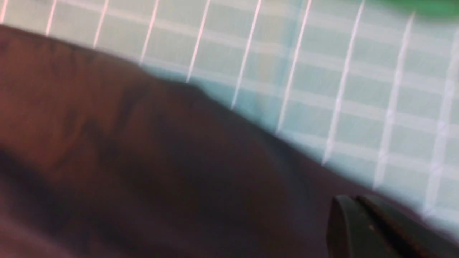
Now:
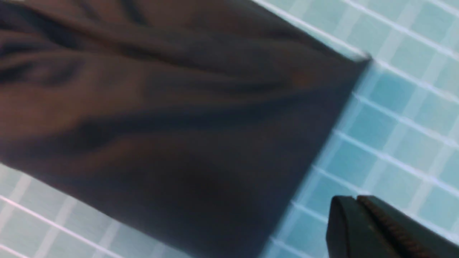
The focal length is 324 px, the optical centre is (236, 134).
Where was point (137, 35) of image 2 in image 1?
out of view
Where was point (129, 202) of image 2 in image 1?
out of view
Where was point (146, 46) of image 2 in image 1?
out of view
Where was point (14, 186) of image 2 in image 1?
out of view
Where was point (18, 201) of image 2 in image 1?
out of view
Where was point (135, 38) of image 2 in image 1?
out of view
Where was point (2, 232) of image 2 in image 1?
out of view
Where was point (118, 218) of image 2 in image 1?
out of view
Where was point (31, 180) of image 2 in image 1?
out of view
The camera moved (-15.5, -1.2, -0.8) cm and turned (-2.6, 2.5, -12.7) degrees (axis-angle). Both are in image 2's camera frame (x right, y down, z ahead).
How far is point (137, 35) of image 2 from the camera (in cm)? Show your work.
Same point in image 1: out of view, so can't triangulate
Depth by eye ≈ 29.2 cm
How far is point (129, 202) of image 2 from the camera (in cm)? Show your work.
Same point in image 1: out of view, so can't triangulate
Depth by eye ≈ 29.1 cm
